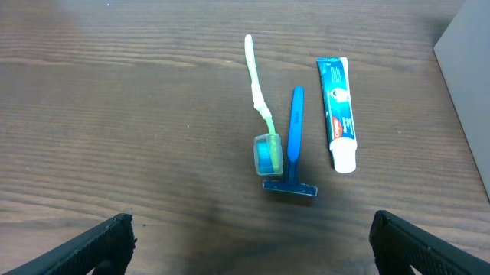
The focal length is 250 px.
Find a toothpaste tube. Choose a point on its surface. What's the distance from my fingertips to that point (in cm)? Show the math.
Where the fingertips would meet: pixel (244, 225), depth ≈ 9.5 cm
Toothpaste tube: pixel (332, 65), depth ≈ 25.6 cm
Ahead = object depth - fingertip depth = 25.6 - 9.5 = 16.1 cm
Right of the fingertips ≈ 9.0 cm
Down from the fingertips ≈ -10.9 cm
Straight-line distance = sqrt(ahead^2 + right^2 + down^2) = sqrt(16.1^2 + 9.0^2 + (-10.9)^2) = 21.4 cm
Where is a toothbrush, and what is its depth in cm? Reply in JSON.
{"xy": [259, 103], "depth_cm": 25.1}
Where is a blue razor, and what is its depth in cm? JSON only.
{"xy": [289, 186], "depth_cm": 19.5}
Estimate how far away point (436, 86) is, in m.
0.25
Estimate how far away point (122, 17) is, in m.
0.36
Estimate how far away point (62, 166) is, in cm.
22.6
